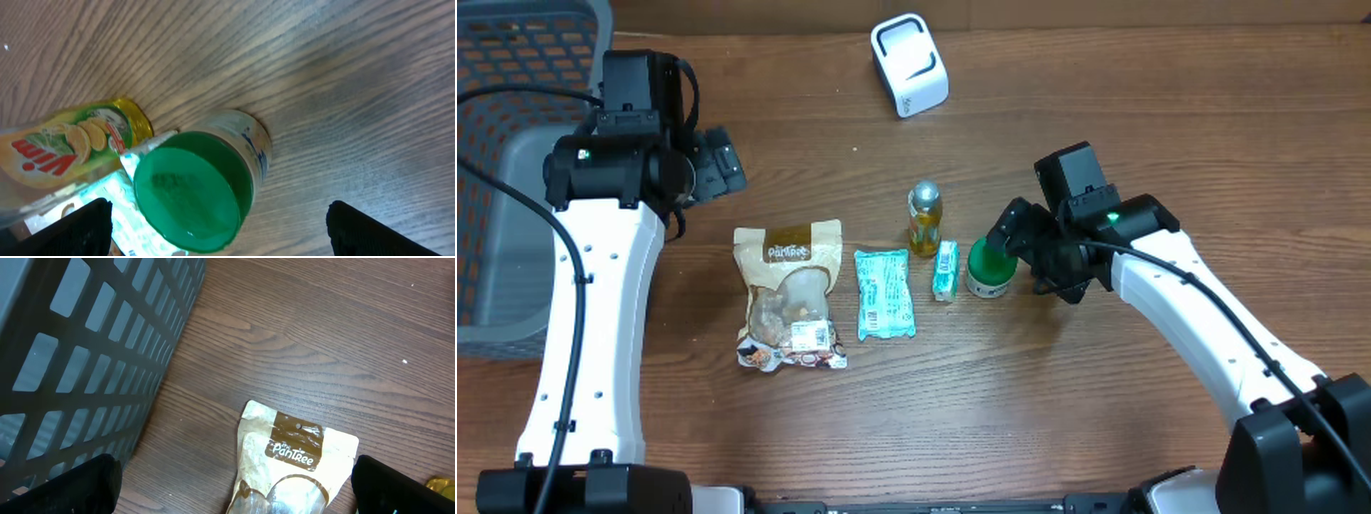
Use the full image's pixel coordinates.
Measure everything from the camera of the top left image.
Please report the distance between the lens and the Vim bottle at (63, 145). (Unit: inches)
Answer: Approximately 6.0 inches
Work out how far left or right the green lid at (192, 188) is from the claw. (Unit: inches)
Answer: Left by 0.7 inches
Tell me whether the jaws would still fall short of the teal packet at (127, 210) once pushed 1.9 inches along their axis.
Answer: Yes
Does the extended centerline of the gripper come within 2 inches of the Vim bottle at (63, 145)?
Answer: No
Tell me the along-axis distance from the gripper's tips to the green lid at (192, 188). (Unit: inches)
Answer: Approximately 0.9 inches
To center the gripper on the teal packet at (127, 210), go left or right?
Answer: Left
